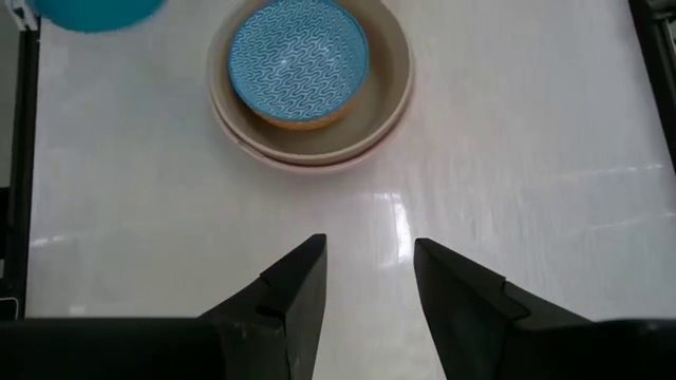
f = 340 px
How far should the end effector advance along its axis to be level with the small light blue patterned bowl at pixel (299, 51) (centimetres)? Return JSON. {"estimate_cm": 23.9}
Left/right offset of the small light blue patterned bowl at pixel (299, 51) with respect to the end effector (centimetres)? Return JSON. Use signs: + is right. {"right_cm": -4.8}
